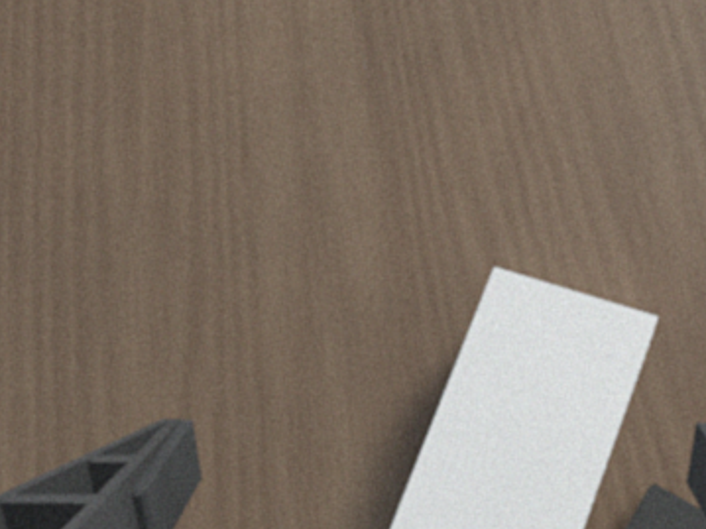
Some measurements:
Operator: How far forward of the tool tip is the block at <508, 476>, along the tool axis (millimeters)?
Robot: Roughly 23 millimeters.
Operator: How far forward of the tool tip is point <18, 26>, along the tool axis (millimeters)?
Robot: Roughly 167 millimeters.
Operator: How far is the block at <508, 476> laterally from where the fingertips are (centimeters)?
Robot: For the block at <508, 476>: 1.4 centimeters to the right.
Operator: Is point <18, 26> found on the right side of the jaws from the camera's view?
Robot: no
